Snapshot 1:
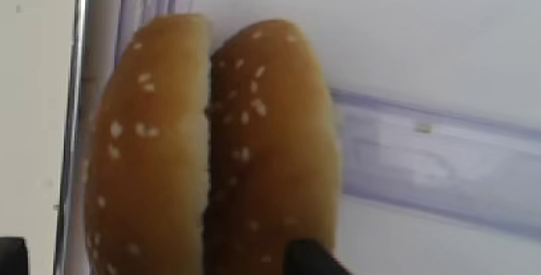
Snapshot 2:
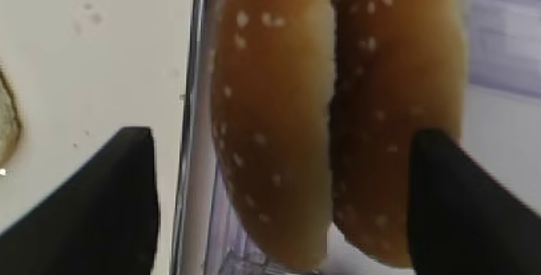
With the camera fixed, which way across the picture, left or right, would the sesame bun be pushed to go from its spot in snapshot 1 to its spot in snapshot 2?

right

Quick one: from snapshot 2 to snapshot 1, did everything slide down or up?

down

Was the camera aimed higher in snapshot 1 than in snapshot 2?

yes

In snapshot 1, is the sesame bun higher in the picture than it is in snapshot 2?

no

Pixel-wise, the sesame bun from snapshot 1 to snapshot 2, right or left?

right

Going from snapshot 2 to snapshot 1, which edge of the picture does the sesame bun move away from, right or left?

right

